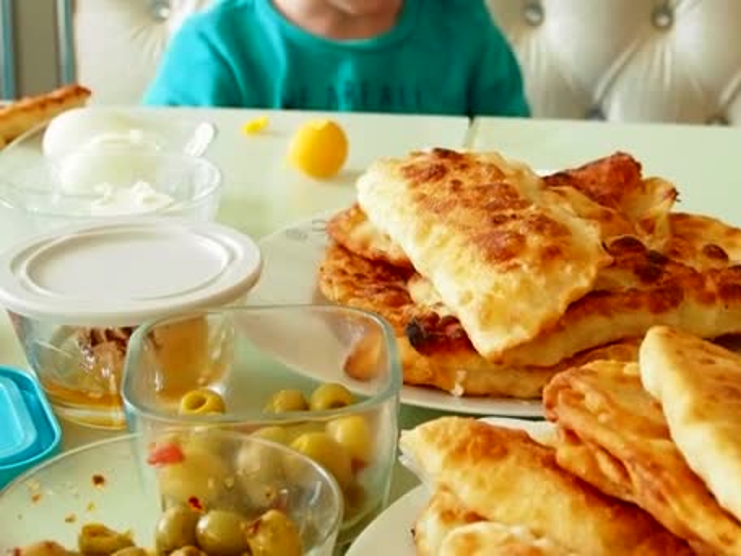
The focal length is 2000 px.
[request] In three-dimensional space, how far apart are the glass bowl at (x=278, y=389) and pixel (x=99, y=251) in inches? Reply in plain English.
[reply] Somewhere around 3.6 inches.
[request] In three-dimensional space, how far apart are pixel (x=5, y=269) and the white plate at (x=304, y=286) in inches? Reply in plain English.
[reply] Somewhere around 5.9 inches.
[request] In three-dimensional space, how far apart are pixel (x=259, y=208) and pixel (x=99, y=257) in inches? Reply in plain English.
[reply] Somewhere around 9.2 inches.
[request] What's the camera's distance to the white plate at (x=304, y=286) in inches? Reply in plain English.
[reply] Close to 35.1 inches.
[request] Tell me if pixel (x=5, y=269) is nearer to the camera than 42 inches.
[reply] yes
